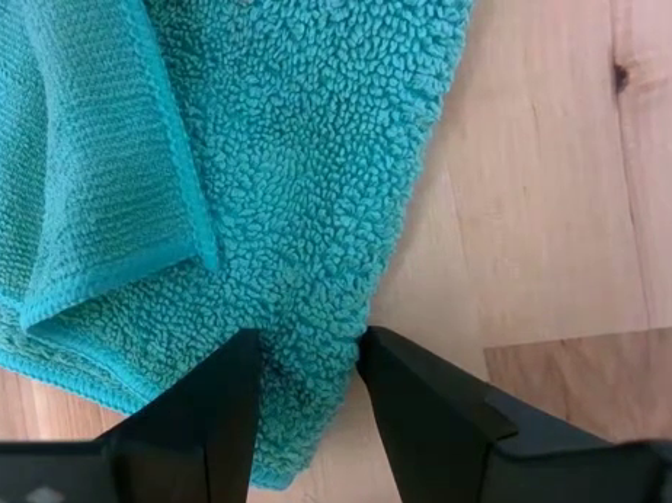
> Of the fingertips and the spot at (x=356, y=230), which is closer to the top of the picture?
the spot at (x=356, y=230)
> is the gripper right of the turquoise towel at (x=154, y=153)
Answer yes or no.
yes
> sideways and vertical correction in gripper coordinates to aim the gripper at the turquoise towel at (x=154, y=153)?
left 3.6 cm / up 4.3 cm
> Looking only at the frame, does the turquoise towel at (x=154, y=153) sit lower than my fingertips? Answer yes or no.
no
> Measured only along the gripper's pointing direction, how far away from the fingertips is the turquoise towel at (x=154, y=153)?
1.4 cm
